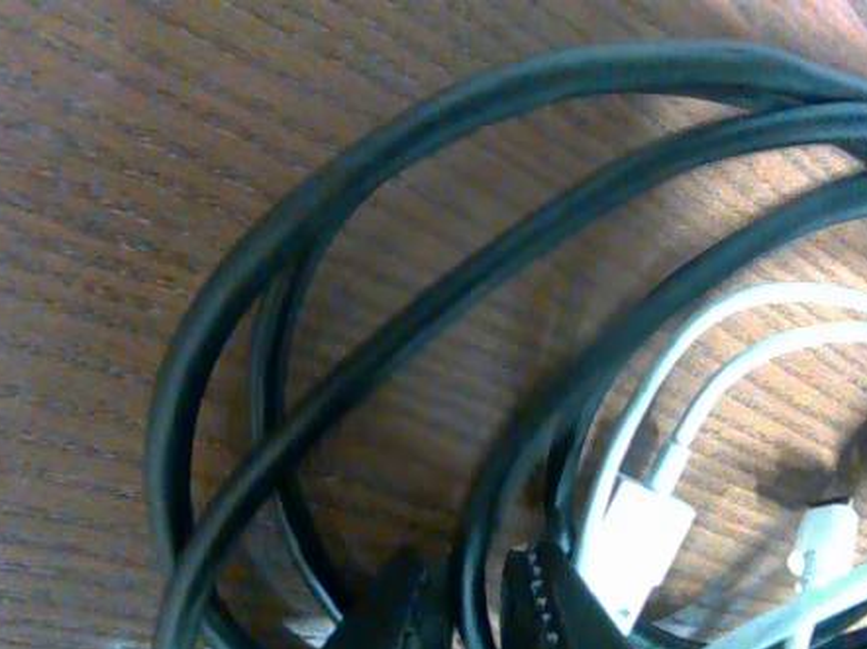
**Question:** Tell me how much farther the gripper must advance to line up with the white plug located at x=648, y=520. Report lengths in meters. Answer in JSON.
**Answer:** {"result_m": 0.015}

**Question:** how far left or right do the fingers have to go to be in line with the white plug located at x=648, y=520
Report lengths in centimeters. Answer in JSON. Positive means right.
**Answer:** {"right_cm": 3.1}

